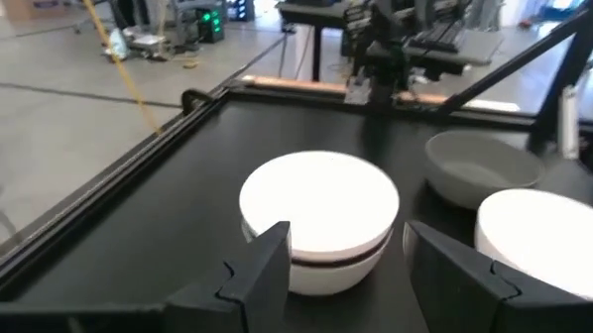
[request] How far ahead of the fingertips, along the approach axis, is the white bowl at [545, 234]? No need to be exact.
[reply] About 25 centimetres
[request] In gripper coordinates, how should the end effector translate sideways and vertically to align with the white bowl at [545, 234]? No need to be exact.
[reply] Right: 27 centimetres and down: 14 centimetres
